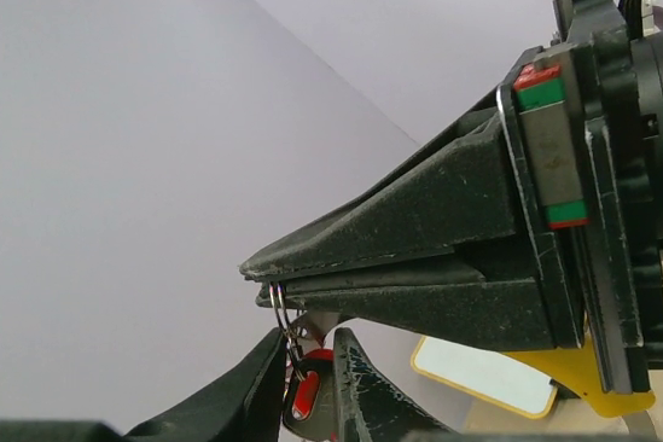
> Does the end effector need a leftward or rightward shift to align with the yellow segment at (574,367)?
Right
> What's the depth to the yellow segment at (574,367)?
Around 12 cm
